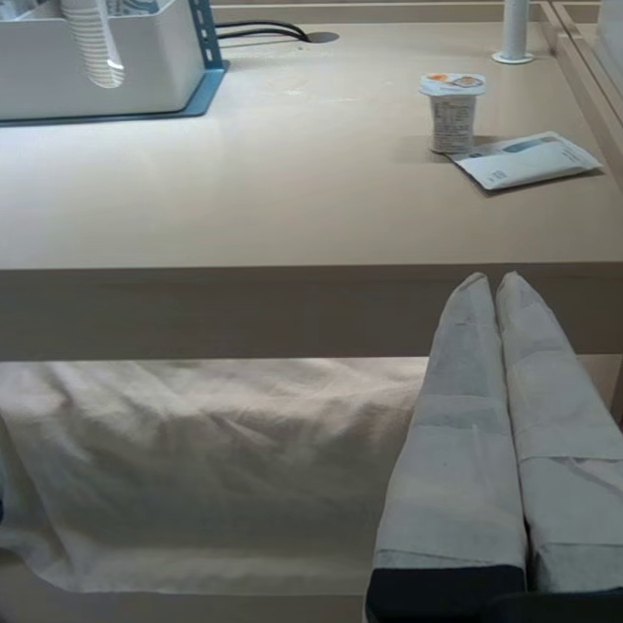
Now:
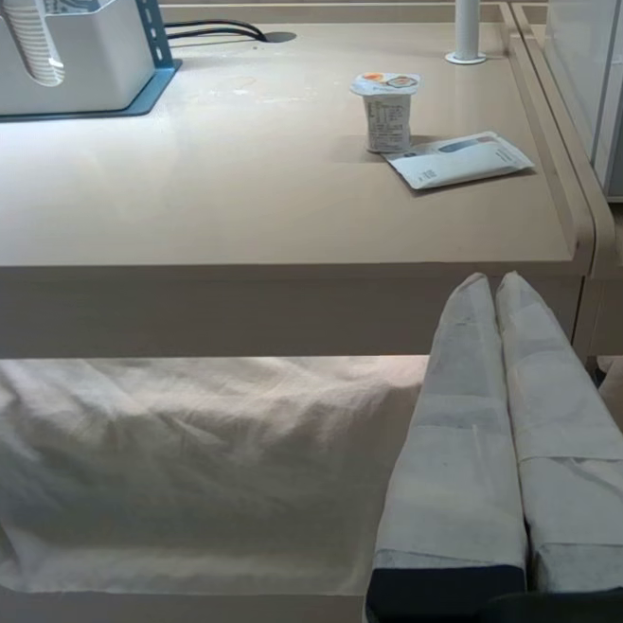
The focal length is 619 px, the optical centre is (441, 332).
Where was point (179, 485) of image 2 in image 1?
[230, 485]
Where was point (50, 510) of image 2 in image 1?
[100, 511]
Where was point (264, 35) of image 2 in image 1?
[307, 35]
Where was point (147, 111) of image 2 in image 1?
[202, 112]
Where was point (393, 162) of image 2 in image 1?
[460, 162]
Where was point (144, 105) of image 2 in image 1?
[199, 107]
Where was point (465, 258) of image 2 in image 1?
[543, 258]
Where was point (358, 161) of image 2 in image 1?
[422, 162]
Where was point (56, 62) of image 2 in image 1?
[115, 63]
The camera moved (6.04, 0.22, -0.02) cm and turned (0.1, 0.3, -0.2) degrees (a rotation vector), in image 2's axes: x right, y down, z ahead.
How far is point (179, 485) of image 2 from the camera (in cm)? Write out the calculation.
Same point in image 1: (230, 485)
Lens distortion: small
With the camera's turn undone = (230, 485) rotated by (-0.1, -0.3, 0.2) degrees = (226, 486)
Shift in x = 226 - 179 = 47 px
Pixels from centre = 226 - 441 = -215 px
Depth = (focal length * move right - pixels from centre * move ahead) / shift = (619 * 6.04 - (-215) * (-0.02)) / 47 = (3738.76 - 4.3) / 47 = 3734.46 / 47 = 79.5 cm
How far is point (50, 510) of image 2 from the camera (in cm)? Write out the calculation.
Same point in image 1: (100, 511)
Lens distortion: small
With the camera's turn undone = (100, 511) rotated by (-0.1, -0.3, 0.2) degrees = (95, 511)
Shift in x = 95 - 50 = 45 px
Pixels from centre = 95 - 441 = -346 px
Depth = (focal length * move right - pixels from centre * move ahead) / shift = (619 * 6.04 - (-346) * (-0.02)) / 45 = (3738.76 - 6.92) / 45 = 3731.84 / 45 = 82.9 cm
